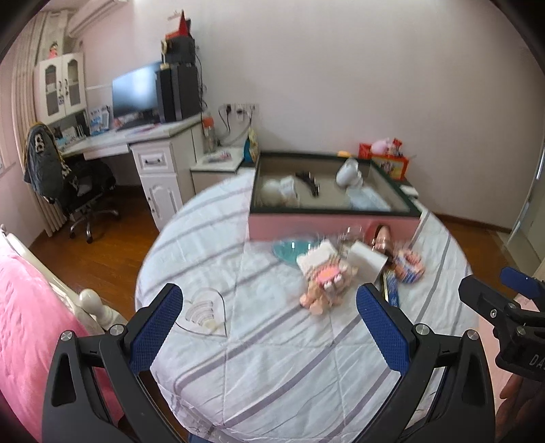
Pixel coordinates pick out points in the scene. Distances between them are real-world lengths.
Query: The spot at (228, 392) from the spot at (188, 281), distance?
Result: 14.3 cm.
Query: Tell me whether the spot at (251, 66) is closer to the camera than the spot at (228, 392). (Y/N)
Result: N.
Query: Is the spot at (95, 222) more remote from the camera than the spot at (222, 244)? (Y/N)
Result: Y.
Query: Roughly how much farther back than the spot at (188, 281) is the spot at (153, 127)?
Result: 78.3 cm.
